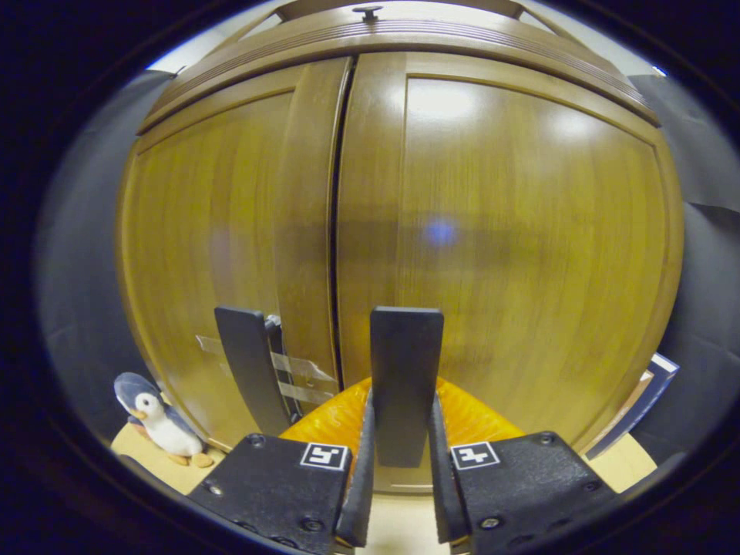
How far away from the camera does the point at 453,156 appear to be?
0.357 ft

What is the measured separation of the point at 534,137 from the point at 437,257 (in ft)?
0.344

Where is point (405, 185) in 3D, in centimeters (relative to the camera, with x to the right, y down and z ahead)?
(1.7, -5.3, 11.5)

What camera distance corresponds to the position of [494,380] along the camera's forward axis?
0.135 m

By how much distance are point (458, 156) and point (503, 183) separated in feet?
0.096

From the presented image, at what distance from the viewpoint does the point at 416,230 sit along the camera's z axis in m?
0.121

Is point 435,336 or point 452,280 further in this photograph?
point 452,280

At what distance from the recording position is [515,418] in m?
0.141

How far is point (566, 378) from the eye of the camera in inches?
5.01

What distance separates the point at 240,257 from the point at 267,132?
90 mm

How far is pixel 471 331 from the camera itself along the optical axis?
0.129 meters

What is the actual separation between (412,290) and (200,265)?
0.146 meters

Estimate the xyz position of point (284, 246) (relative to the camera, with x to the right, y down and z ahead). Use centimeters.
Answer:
(-4.9, -2.0, 13.3)

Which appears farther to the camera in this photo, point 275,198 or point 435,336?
point 275,198

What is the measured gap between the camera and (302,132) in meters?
0.115

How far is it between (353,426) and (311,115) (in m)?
0.185

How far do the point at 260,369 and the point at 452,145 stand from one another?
169mm

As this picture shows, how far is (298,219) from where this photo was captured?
129mm

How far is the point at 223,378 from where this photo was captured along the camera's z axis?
0.561 feet

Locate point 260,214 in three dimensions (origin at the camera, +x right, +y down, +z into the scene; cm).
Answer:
(-6.5, -4.2, 13.0)
